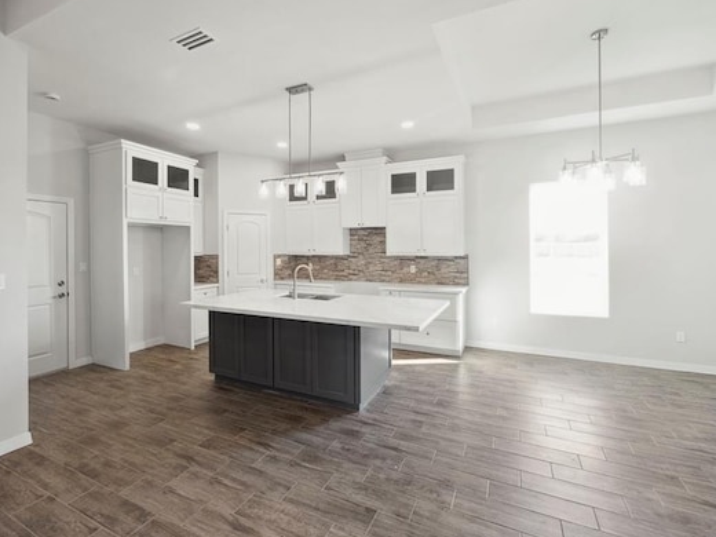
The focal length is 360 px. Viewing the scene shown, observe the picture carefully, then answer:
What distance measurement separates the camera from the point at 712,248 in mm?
3977

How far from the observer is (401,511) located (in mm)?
1908

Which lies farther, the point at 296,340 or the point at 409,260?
the point at 409,260

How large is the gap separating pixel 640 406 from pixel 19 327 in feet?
16.5

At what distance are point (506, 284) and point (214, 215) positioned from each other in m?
4.33

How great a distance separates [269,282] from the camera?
232 inches

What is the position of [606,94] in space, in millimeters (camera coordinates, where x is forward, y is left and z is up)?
(3745, -2580, 1812)

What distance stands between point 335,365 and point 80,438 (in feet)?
6.44

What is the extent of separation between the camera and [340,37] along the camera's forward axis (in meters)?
2.45

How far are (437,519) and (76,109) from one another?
4910 millimetres

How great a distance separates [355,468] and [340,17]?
286 centimetres

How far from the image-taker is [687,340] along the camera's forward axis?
4093 mm

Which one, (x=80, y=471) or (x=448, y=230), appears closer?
(x=80, y=471)

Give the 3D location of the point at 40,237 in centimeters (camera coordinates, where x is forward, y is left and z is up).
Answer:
(390, 353, 34)

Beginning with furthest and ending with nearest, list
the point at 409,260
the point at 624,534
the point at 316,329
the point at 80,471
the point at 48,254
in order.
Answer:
the point at 409,260 > the point at 48,254 > the point at 316,329 > the point at 80,471 > the point at 624,534

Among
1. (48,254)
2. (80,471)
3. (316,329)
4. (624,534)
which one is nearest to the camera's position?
(624,534)

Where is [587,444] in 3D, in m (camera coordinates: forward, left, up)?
(2.60, -1.64, -1.26)

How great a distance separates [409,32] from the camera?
2.41 m

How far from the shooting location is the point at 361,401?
10.1ft

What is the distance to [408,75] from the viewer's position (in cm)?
305

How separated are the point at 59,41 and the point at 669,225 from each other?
598 cm

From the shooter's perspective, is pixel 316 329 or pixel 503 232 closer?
pixel 316 329

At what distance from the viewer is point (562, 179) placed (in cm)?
296
